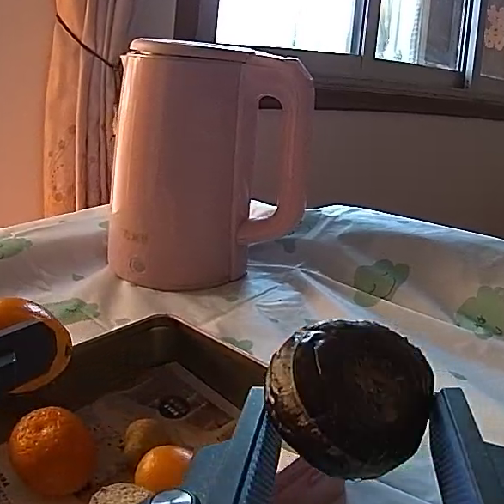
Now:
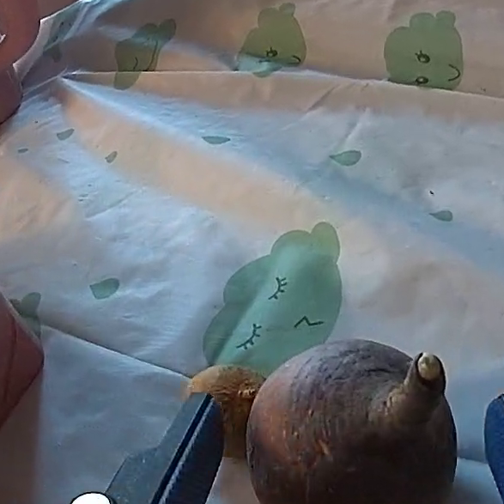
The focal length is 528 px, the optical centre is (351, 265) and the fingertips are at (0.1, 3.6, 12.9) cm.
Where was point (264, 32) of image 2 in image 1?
[479, 302]
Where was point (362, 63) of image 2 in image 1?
out of view
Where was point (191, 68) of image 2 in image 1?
[423, 311]
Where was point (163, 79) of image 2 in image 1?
[400, 312]
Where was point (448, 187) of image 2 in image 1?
out of view
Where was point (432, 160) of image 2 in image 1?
out of view
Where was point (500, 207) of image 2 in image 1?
out of view
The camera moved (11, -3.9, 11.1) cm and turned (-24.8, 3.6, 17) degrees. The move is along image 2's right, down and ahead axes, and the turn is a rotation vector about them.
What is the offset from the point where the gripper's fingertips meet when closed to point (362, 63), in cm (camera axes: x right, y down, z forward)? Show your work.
In image 1: out of view, so can't triangulate
Depth by eye ≈ 27.3 cm
Right of the camera ≈ 0.6 cm
Down from the camera ≈ -11.0 cm
From the fingertips = (right, down, depth) − fingertips = (0.6, -11.0, 27.3) − (0.1, 3.6, 12.9) = (0.5, -14.6, 14.4) cm
Between the fingers? no
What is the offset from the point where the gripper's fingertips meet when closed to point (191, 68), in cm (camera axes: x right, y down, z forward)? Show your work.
In image 1: (423, 311)
Lens distortion: too large to triangulate
Depth by eye ≈ 29.4 cm
Right of the camera ≈ -9.7 cm
Down from the camera ≈ -12.0 cm
From the fingertips = (right, down, depth) − fingertips = (-9.7, -12.0, 29.4) − (0.1, 3.6, 12.9) = (-9.8, -15.6, 16.5) cm
Between the fingers? no
